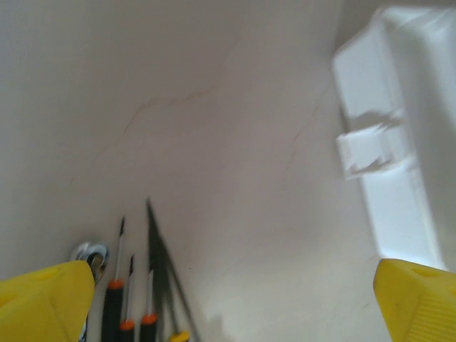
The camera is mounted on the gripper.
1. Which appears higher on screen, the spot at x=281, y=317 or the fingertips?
the fingertips
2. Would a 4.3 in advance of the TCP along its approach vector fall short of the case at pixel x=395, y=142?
yes
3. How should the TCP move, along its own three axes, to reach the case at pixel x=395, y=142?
0.160 m right, 0.020 m down, 0.188 m forward
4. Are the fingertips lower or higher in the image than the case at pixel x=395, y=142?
lower
